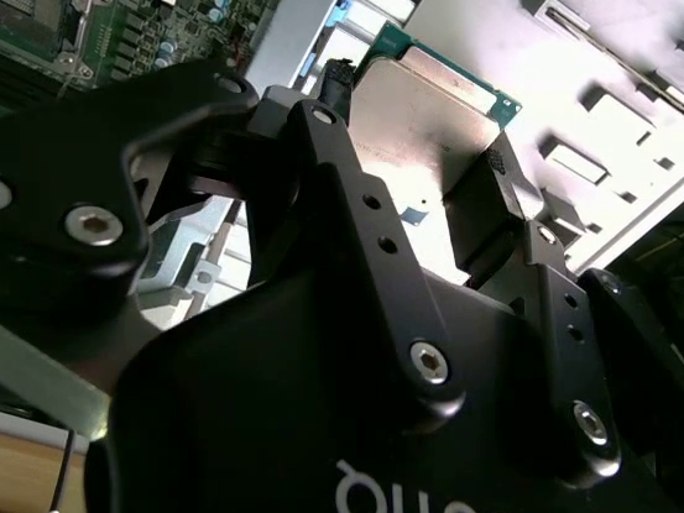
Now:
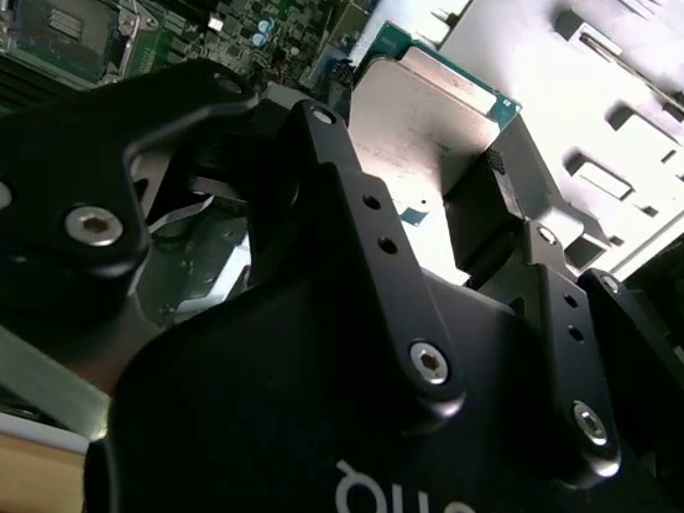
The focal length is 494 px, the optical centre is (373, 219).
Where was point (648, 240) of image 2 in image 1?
[627, 227]
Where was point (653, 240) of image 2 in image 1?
[632, 227]
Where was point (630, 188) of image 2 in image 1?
[605, 172]
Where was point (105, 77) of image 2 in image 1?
[61, 54]
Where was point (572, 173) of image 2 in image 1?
[544, 156]
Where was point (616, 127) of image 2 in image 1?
[589, 108]
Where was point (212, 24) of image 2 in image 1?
out of view
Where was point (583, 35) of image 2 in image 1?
[549, 9]
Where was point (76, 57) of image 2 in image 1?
[29, 34]
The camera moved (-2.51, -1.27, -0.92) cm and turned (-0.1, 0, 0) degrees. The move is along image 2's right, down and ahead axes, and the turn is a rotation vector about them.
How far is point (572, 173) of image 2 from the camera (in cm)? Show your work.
Same point in image 1: (544, 156)
Lens distortion: small
With the camera's turn undone = (544, 156) rotated by (0.1, 0, 0) degrees = (544, 155)
Parallax in x = 544 - 572 = -28 px
Pixels from centre = 544 - 373 = 171 px
Depth = (focal length × move right - pixels from centre × move ahead) / parallax = (494 × (-2.51) - 171 × (-0.92)) / (-28) = (-1239.94 - (-157.32)) / (-28) = -1082.62 / (-28) = 38.7 cm
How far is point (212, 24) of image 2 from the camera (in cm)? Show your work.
Same point in image 1: out of view, so can't triangulate
Estimated depth ≈ 29.5 cm
